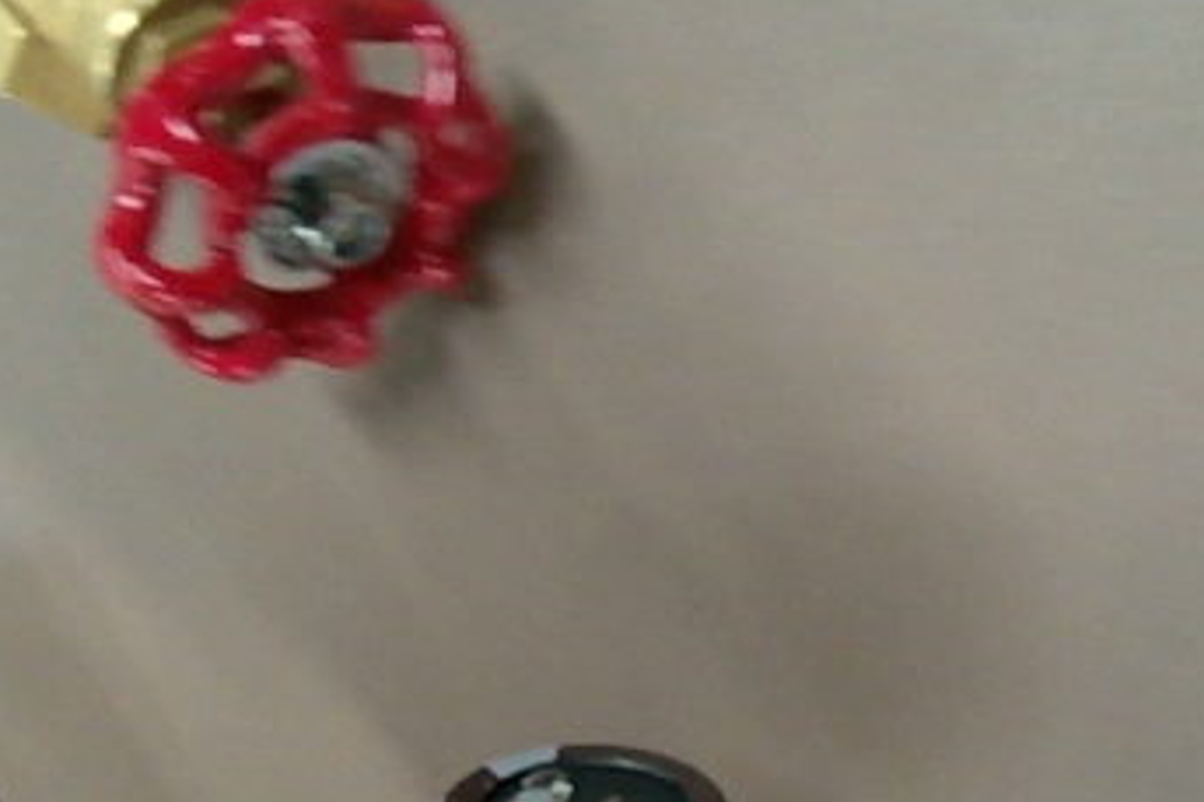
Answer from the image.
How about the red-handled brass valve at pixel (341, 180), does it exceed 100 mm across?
no
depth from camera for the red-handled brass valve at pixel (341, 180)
approximately 152 mm
